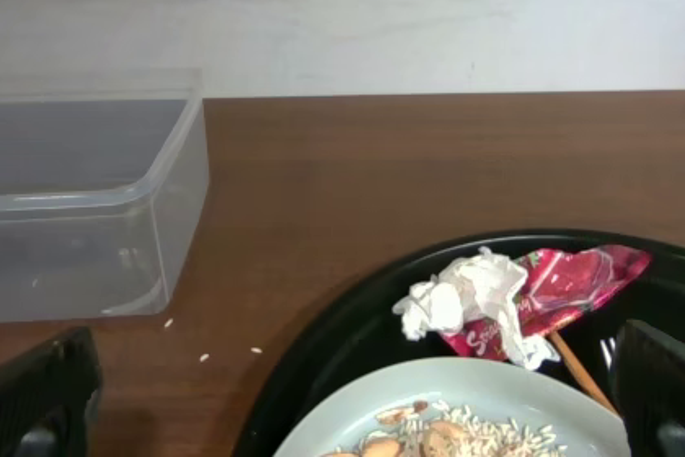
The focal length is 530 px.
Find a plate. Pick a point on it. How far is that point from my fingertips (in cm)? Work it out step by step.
Where the fingertips would meet: at (354, 351), depth ~ 9.5 cm
Plate: at (325, 423), depth ~ 24.2 cm
Forward = object depth - fingertip depth = 24.2 - 9.5 = 14.7 cm
Right of the fingertips ~ -1.5 cm
Down from the fingertips ~ 8.5 cm
Total distance = sqrt(forward**2 + right**2 + down**2) = sqrt(14.7**2 + (-1.5)**2 + 8.5**2) = 17.0 cm
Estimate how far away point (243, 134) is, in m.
0.54
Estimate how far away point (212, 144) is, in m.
0.52
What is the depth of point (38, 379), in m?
0.08
